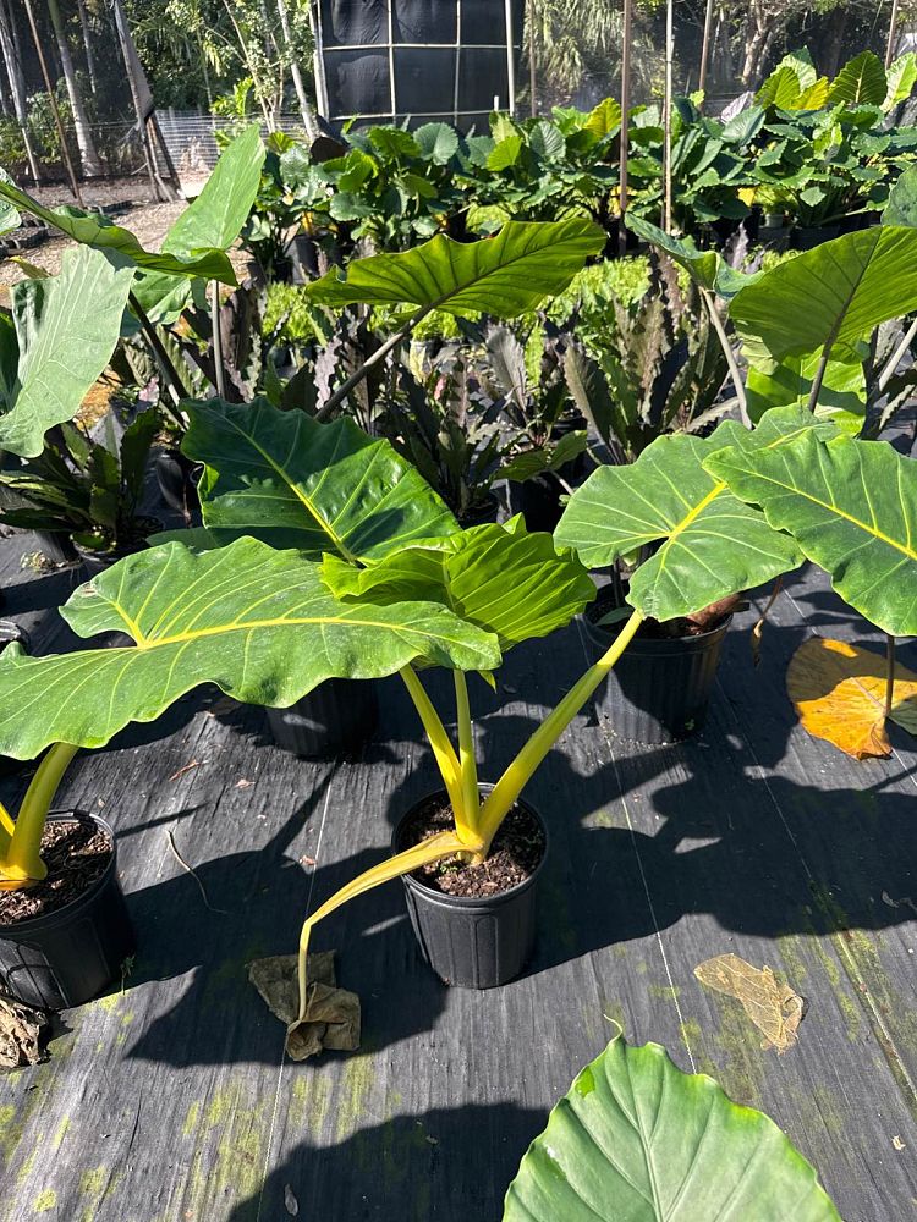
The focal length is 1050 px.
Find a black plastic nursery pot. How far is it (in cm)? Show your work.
Pixel: (472, 921)
Endpoints: (430, 794), (494, 987)
Size in the image = √((494 - 430)² + (987 - 794)²) = 203 px
Real size ≈ 27.9 cm
Depth = focal length × real size / size in the image = 1050 × 27.9 / 203 = 144.3 cm
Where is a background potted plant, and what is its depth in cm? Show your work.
Pixel: (626, 418)
Endpoints: (652, 253), (652, 741)
Size in the image = 741 - 253 = 488 px
Real size ≈ 101.0 cm
Depth = focal length × real size / size in the image = 1050 × 101.0 / 488 = 217.3 cm
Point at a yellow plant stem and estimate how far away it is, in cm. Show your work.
Pixel: (549, 736)
Endpoints: (481, 853), (640, 614)
Size in the image = √((640 - 481)² + (853 - 614)²) = 287 px
Real size ≈ 38.4 cm
Depth = focal length × real size / size in the image = 1050 × 38.4 / 287 = 140.5 cm
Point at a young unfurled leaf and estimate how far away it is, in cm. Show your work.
Pixel: (307, 484)
Endpoints: (182, 445), (456, 528)
Size in the image = √((456 - 182)² + (528 - 445)²) = 286 px
Real size ≈ 43.2 cm
Depth = focal length × real size / size in the image = 1050 × 43.2 / 286 = 158.6 cm
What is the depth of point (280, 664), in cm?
105.0
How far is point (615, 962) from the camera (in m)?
1.521
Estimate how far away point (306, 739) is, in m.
1.901
